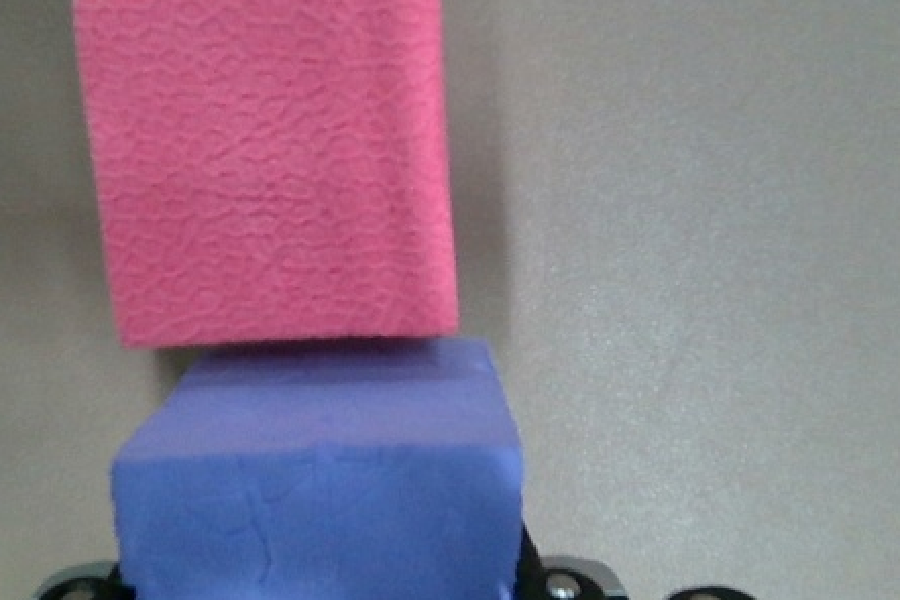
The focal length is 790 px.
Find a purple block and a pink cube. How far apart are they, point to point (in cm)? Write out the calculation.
Purple block: pixel (318, 495), depth ≈ 11.4 cm
Pink cube: pixel (269, 133), depth ≈ 13.0 cm
Gap across the image ≈ 5.5 cm
Depth gap = 13.0 − 11.4 = 1.6 cm
Distance = √(gap across the image² + depth gap²) = √(5.5² + 1.6²) = 5.7 cm
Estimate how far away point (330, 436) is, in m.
0.117
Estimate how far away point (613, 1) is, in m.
0.177
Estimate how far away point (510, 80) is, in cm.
18.1
